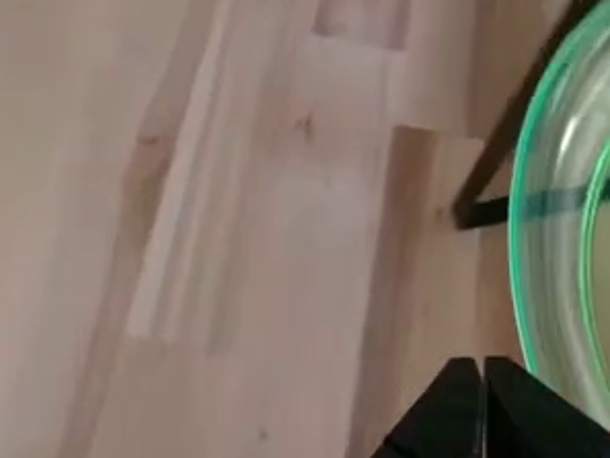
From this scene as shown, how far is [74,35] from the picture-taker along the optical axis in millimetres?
308

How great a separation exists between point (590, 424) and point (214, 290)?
0.660 feet

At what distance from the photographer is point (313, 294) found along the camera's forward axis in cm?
26.4

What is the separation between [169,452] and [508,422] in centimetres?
18.4

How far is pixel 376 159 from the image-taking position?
28.9 cm

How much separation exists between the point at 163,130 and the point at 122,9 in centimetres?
6.4

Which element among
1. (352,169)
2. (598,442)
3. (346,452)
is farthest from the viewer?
(352,169)

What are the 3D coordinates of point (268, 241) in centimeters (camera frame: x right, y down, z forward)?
(-1.3, 0.5, 27.2)

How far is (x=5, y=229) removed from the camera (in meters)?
0.272

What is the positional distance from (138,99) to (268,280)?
0.096 m

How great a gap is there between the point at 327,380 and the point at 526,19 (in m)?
0.203

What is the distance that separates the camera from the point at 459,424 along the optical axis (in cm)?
7.6

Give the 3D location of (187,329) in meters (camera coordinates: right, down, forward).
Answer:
(-0.042, 0.038, 0.257)

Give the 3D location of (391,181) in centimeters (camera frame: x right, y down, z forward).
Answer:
(3.8, -2.0, 28.5)

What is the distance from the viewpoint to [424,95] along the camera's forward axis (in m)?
0.303

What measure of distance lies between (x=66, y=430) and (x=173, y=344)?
4.5cm

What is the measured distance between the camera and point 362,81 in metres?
0.304

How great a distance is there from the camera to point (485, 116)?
0.300 metres

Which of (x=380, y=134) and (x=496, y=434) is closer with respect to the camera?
(x=496, y=434)

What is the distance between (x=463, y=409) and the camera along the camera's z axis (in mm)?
80

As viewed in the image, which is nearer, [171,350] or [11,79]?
[171,350]

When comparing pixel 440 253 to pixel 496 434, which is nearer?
pixel 496 434

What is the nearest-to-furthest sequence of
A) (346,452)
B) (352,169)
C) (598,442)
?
1. (598,442)
2. (346,452)
3. (352,169)
